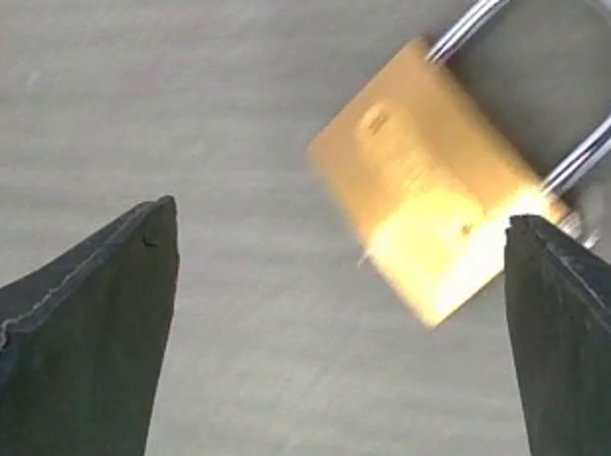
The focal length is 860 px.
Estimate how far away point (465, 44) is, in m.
0.25
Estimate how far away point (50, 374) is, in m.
0.09
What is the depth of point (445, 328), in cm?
25.9
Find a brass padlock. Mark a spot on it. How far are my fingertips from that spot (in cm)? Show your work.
Where the fingertips would meet: pixel (331, 226), depth ≈ 14.9 cm
Brass padlock: pixel (428, 176), depth ≈ 24.0 cm
Forward = object depth − fingertip depth = 24.0 − 14.9 = 9.1 cm
Right of the fingertips ≈ 2.5 cm
Down from the fingertips ≈ -0.3 cm
Distance = √(forward² + right² + down²) = √(9.1² + 2.5² + (-0.3)²) = 9.4 cm
